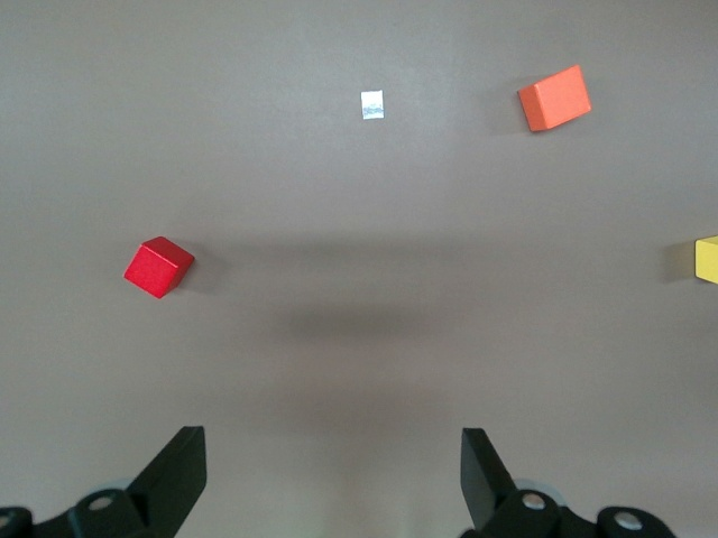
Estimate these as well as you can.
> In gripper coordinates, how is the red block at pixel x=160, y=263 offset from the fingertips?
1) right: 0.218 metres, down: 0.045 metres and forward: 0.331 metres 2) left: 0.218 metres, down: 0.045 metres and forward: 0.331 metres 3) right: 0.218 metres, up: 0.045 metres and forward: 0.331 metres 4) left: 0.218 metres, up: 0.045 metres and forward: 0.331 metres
4) left: 0.218 metres, up: 0.045 metres and forward: 0.331 metres
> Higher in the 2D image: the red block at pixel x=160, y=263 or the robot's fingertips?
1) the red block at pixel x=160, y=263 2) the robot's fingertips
1) the red block at pixel x=160, y=263
